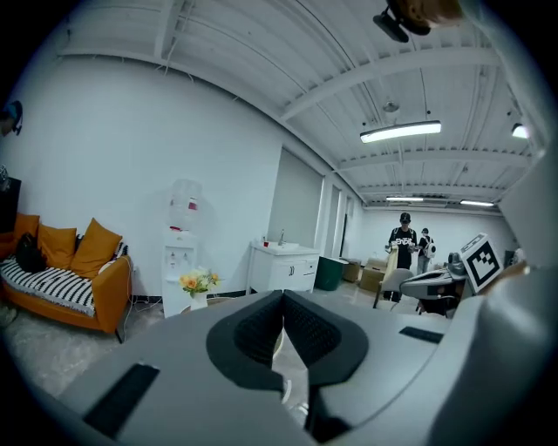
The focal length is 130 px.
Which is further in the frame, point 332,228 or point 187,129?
point 332,228

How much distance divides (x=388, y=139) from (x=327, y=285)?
115.18 inches

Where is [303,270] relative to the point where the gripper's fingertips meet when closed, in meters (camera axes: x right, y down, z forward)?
(0.318, 0.601, 1.688)

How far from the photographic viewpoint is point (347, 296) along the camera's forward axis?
2.076 metres

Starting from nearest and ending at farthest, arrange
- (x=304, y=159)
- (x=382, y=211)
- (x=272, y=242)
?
1. (x=272, y=242)
2. (x=304, y=159)
3. (x=382, y=211)

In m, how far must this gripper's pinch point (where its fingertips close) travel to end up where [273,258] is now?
1.340

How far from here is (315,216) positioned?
9.508 feet

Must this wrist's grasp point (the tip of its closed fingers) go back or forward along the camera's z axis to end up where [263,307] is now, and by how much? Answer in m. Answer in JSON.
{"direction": "back", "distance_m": 0.026}

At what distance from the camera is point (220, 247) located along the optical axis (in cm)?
147.9

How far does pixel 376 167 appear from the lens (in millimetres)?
2684

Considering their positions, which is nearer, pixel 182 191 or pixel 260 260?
pixel 182 191

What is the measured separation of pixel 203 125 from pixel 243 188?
924mm

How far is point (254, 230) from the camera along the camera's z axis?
1774 millimetres

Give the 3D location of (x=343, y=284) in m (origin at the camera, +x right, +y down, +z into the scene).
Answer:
(1.409, 1.361, 2.677)

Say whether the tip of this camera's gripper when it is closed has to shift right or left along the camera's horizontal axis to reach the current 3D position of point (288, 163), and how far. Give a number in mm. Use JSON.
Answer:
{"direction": "right", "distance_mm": 123}

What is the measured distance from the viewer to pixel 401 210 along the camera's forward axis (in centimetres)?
379.7

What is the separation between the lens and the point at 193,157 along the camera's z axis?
1.198 metres

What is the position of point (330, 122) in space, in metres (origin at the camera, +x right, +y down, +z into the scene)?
(0.813, -1.695, 1.785)

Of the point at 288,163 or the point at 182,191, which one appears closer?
the point at 182,191

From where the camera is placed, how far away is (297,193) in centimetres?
244.2

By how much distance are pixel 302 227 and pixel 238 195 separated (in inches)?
58.03

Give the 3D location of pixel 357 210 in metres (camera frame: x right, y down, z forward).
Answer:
(2.809, -0.524, 4.457)

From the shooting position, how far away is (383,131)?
4.227ft

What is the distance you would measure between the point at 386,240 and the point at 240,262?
5080mm

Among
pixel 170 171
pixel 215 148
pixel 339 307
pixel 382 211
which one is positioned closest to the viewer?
pixel 339 307

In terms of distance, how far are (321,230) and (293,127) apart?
2.194 m

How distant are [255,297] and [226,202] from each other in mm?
1570
